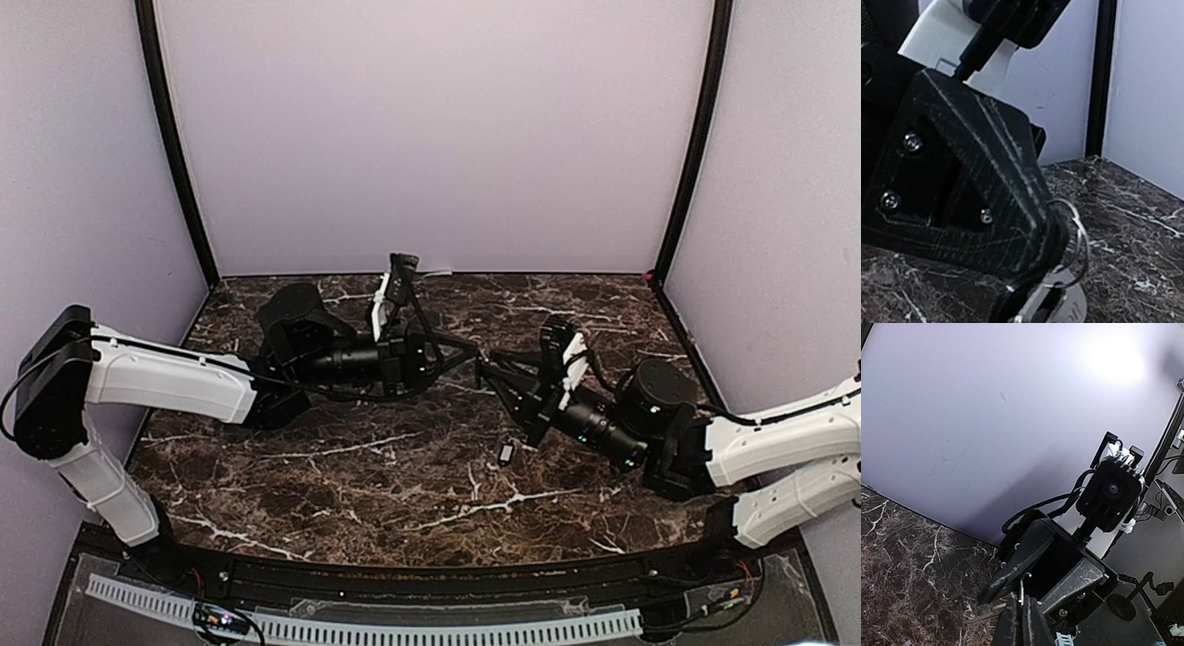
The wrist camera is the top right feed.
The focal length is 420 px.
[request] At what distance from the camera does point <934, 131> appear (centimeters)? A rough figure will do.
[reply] 14 cm
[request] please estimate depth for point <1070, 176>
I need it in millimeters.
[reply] 831 mm
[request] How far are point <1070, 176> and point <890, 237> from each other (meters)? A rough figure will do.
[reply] 0.71 m
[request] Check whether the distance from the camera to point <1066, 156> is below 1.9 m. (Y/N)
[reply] Y
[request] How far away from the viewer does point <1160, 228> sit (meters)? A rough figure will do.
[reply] 0.65 m
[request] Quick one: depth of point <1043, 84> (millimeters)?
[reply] 879 mm
